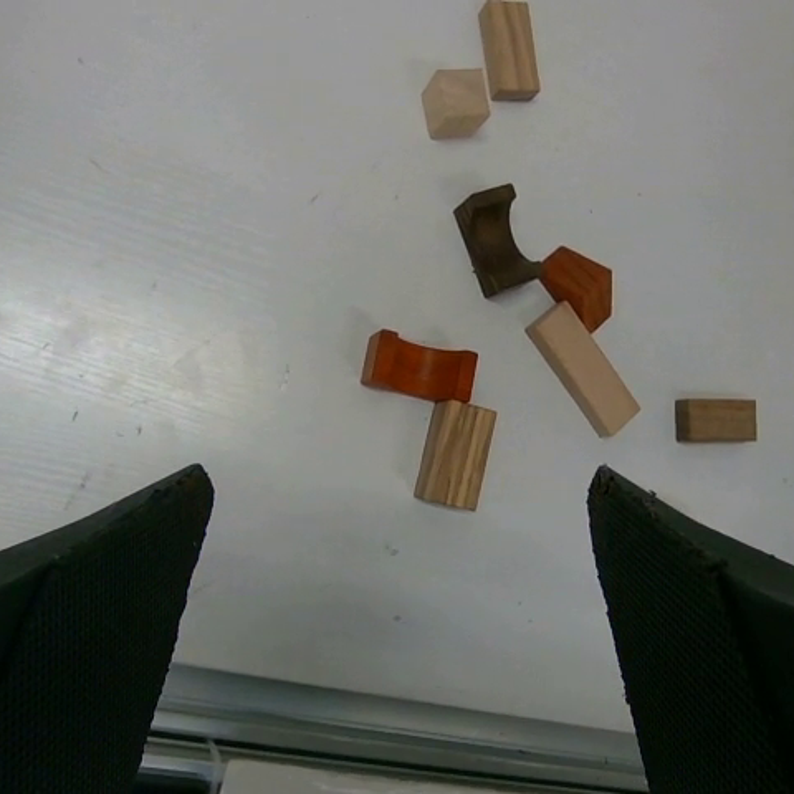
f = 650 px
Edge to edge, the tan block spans 3.8 centimetres.
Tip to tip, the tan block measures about 5.9 centimetres.
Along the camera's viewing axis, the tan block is 36.9 centimetres out.
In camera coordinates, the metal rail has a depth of 38.1 centimetres.
